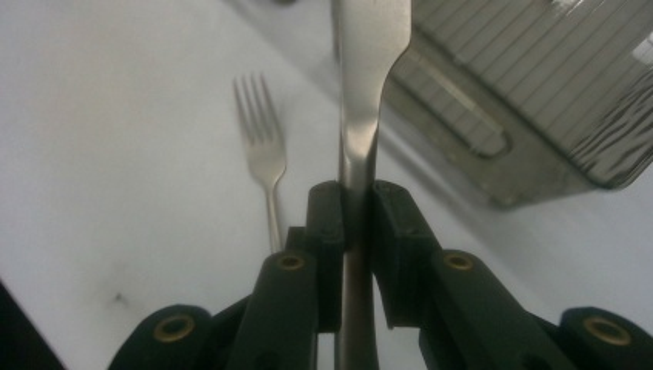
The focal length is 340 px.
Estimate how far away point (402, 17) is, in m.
0.086
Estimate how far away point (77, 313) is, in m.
0.194
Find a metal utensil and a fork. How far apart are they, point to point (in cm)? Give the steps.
Metal utensil: pixel (373, 20), depth ≈ 8.5 cm
Fork: pixel (262, 134), depth ≈ 21.1 cm
Difference across the image ≈ 5.3 cm
Depth difference = 21.1 − 8.5 = 12.6 cm
Distance = √(difference across the image² + depth difference²) = √(5.3² + 12.6²) = 13.7 cm
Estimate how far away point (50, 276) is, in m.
0.199
